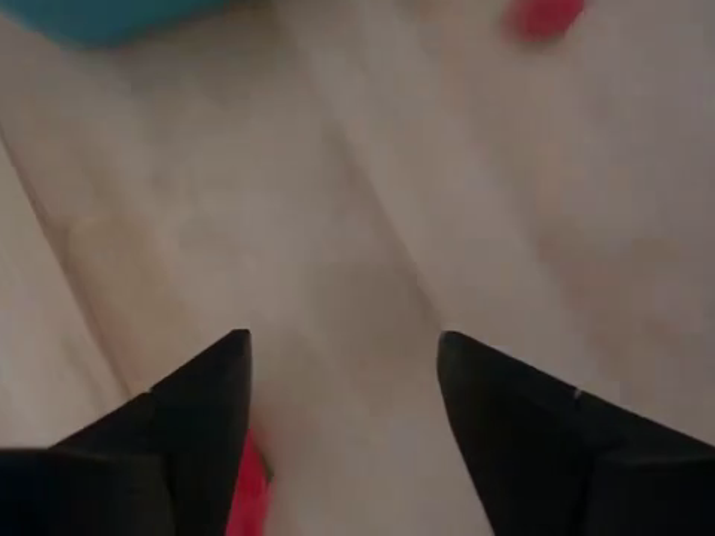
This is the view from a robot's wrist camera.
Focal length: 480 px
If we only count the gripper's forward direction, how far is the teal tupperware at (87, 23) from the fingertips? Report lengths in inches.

Approx. 4.6 in.

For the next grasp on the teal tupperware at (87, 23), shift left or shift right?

Left.

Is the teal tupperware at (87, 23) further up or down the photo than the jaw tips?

Up.

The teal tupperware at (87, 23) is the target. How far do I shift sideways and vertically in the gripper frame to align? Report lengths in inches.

Left 3.8 in, up 3.3 in.

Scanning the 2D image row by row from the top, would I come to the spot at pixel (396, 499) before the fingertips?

No.

